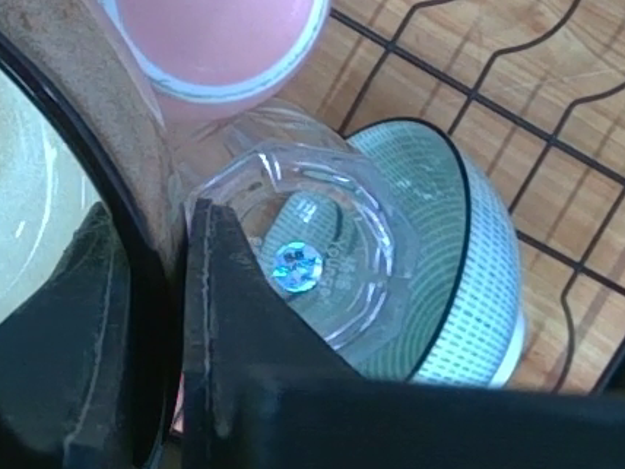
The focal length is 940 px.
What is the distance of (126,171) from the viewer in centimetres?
10.7

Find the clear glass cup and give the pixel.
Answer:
[310,240]

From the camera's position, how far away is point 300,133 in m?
0.262

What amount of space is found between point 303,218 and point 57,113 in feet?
0.529

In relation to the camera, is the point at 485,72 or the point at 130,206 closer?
the point at 130,206

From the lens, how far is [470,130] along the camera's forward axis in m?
0.370

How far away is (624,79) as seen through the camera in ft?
1.252

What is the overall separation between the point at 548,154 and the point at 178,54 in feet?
0.658

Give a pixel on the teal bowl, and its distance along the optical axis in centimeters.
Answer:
(463, 253), 26.9 centimeters

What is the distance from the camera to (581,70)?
14.89 inches

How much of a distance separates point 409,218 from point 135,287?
0.582ft

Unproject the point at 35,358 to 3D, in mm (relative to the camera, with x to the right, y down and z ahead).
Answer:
(-25, 11, 83)

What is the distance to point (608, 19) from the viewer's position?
37.8 cm

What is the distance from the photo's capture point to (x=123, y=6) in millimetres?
212

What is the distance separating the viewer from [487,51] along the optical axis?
366 mm

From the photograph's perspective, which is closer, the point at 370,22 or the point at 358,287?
the point at 358,287

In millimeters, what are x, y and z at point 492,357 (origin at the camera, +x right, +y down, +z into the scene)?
(46, 32, 268)

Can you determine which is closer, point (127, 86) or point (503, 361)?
point (127, 86)

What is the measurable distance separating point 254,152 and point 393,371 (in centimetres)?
7.0
